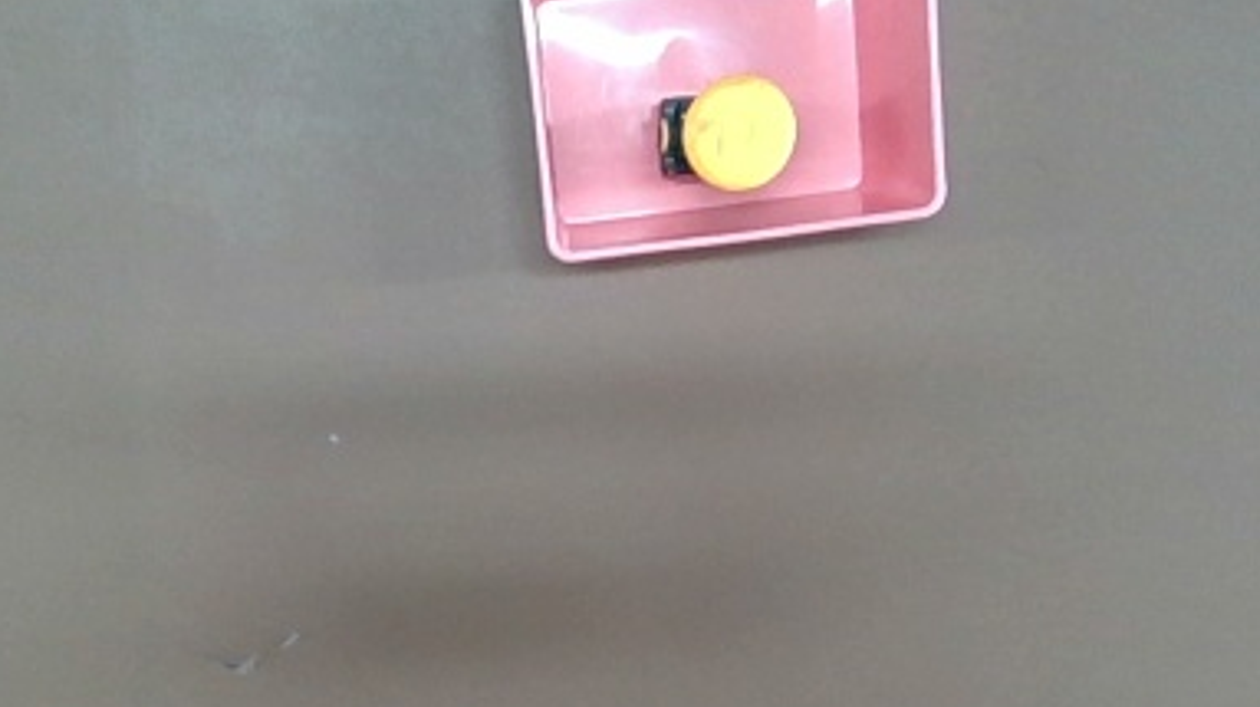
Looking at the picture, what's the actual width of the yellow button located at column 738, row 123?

0.040 metres.

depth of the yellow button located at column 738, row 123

0.439 metres.

